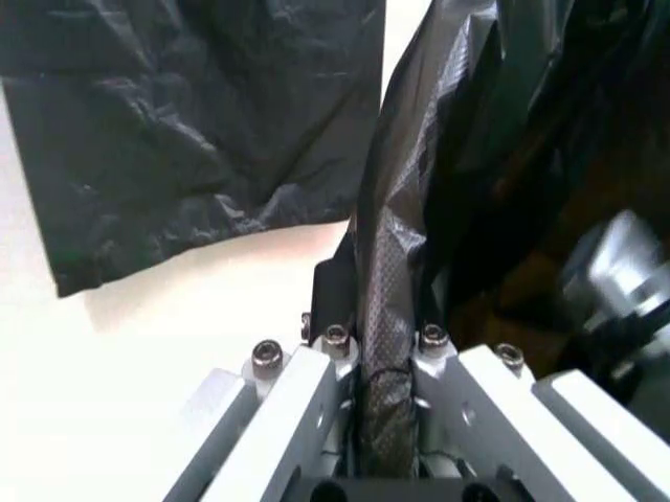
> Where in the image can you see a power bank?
I can't tell, because I don't see any power bank.
> Let me know the depth of the surface at (x=215, y=309). Answer in a sentence.
Measured from the camera, the surface at (x=215, y=309) is 39.8 centimetres away.
> Do you have the bag in sight? Write 1 for yes and 0 for no.
1
